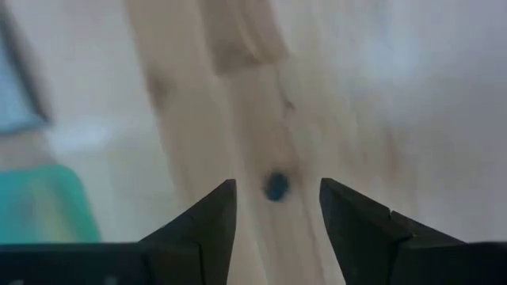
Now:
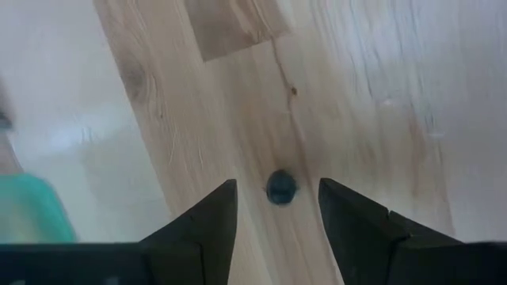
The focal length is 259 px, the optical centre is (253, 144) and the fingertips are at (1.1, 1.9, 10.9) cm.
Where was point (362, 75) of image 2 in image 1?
[347, 95]
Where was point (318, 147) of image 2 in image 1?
[310, 153]
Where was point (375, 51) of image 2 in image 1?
[360, 76]
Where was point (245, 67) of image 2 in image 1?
[250, 84]
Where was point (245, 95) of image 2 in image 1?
[249, 107]
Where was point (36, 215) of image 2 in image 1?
[65, 205]
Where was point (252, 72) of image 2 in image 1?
[256, 88]
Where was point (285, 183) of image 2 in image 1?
[280, 183]
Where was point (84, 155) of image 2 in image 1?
[109, 153]
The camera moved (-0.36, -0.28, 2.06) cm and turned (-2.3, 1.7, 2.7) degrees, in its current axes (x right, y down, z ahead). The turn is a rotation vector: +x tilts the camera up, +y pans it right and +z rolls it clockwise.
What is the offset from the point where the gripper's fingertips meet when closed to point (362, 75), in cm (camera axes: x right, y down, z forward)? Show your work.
Same point in image 1: (347, 95)
Lens distortion: small
Without the rotation = (347, 95) rotated by (2.3, -1.7, -2.7) degrees = (337, 80)
Shift in x = 337 - 362 = -25 px
Pixels from centre = 337 - 253 = 84 px
Depth = (focal length * move right - pixels from centre * move ahead) / shift = (259 * (-0.36) - 84 * 2.06) / (-25) = (-93.24 - 173.04) / (-25) = -266.28 / (-25) = 10.7 cm
Right of the camera = (x - centre x) * depth / focal length = (362 - 253) * 10.7 / 259 = 4.5 cm
Down from the camera = (y - centre y) * depth / focal length = (75 - 144) * 10.7 / 259 = -2.9 cm
Offset = (right, down, depth) - fingertips = (4.5, -2.9, 10.7) - (1.1, 1.9, 10.9) = (3.4, -4.8, -0.2) cm
Is that point where the fingertips would close? no
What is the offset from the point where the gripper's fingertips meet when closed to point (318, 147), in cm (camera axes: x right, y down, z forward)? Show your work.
Same point in image 1: (310, 153)
Lens distortion: small
Without the rotation = (310, 153) rotated by (2.3, -1.7, -2.7) degrees = (302, 140)
Shift in x = 302 - 318 = -16 px
Pixels from centre = 302 - 253 = 49 px
Depth = (focal length * move right - pixels from centre * move ahead) / shift = (259 * (-0.36) - 49 * 2.06) / (-16) = (-93.24 - 100.94) / (-16) = -194.18 / (-16) = 12.1 cm
Right of the camera = (x - centre x) * depth / focal length = (318 - 253) * 12.1 / 259 = 3.0 cm
Down from the camera = (y - centre y) * depth / focal length = (147 - 144) * 12.1 / 259 = 0.1 cm
Offset = (right, down, depth) - fingertips = (3.0, 0.1, 12.1) - (1.1, 1.9, 10.9) = (1.9, -1.8, 1.2) cm
Is that point where the fingertips would close? no
